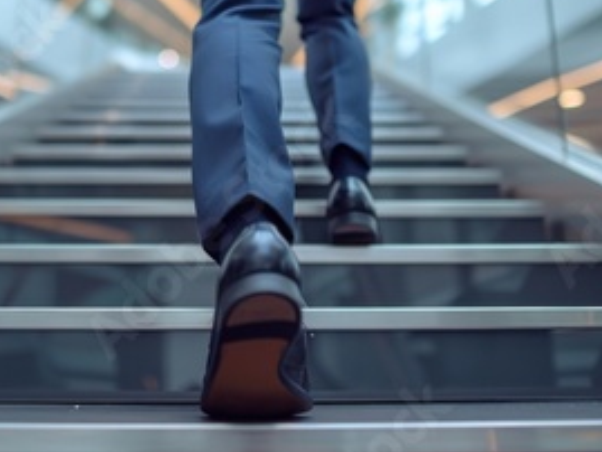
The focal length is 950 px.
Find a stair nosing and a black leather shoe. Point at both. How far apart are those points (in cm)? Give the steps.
Stair nosing: at (202, 321), depth ~ 146.5 cm
Black leather shoe: at (258, 332), depth ~ 108.8 cm
Difference in the image plane ~ 9.5 cm
Depth difference = 146.5 - 108.8 = 37.7 cm
Total distance = sqrt(difference in the image plane**2 + depth difference**2) = sqrt(9.5**2 + 37.7**2) = 38.9 cm
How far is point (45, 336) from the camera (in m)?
1.464
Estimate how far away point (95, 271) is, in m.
1.740
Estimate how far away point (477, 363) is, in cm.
146.3
